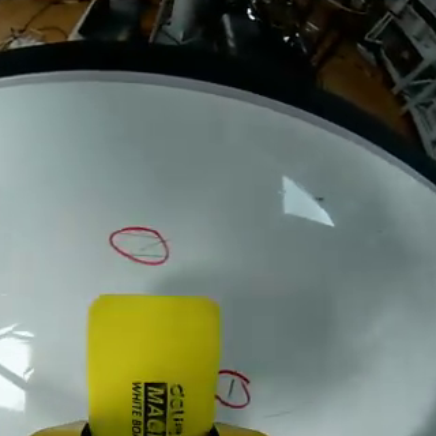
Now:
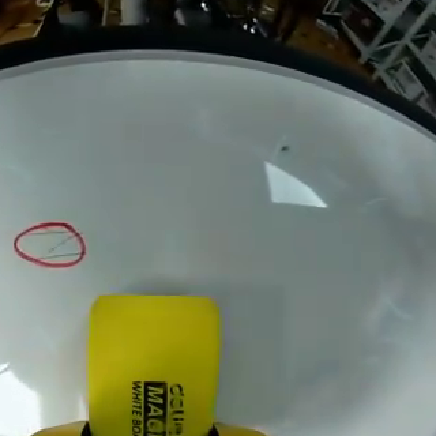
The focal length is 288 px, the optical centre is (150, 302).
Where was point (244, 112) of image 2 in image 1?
[294, 163]
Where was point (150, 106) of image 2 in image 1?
[225, 145]
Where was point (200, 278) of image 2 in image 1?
[247, 290]
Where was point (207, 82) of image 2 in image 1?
[270, 130]
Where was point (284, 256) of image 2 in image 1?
[304, 283]
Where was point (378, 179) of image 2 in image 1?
[385, 231]
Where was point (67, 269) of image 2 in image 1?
[153, 267]
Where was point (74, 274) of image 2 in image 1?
[157, 272]
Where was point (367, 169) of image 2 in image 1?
[378, 222]
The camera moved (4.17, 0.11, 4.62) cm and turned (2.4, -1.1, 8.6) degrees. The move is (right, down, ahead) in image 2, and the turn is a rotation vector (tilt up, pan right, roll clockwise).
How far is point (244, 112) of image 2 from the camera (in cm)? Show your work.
Match in image 1: (294, 163)
Lens distortion: too large to triangulate
Depth ≈ 14.7 cm
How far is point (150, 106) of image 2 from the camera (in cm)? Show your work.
Match in image 1: (225, 145)
Lens distortion: too large to triangulate
Depth ≈ 14.5 cm
